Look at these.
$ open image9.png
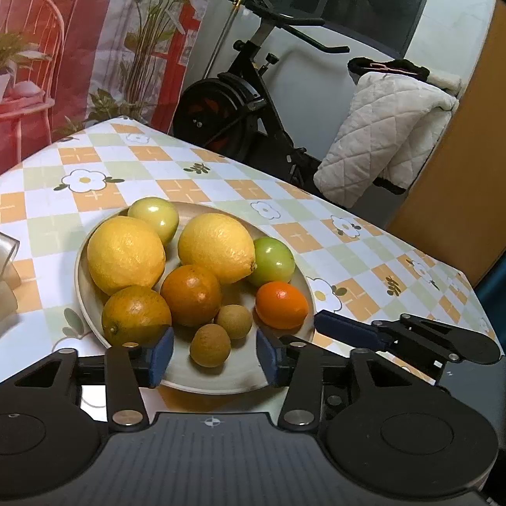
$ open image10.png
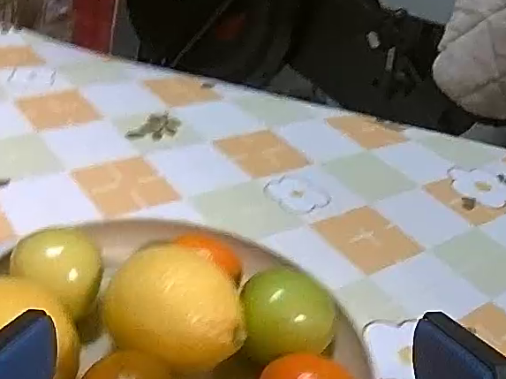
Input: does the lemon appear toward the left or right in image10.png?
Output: Left
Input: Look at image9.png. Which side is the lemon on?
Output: Left
